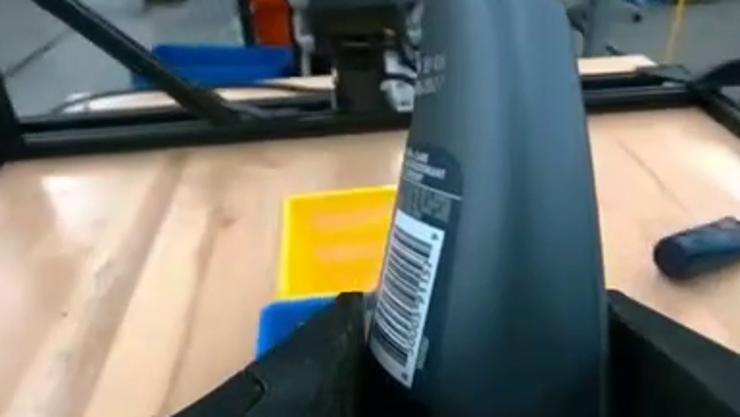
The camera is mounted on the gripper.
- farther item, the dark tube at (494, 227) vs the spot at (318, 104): the spot at (318, 104)
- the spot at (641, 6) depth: 4249 mm
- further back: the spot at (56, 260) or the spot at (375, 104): the spot at (375, 104)
